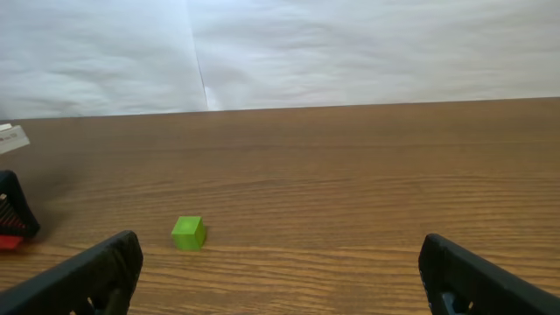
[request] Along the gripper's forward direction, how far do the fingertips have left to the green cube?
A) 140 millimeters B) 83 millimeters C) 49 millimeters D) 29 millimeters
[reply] A
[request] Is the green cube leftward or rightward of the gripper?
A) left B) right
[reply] A
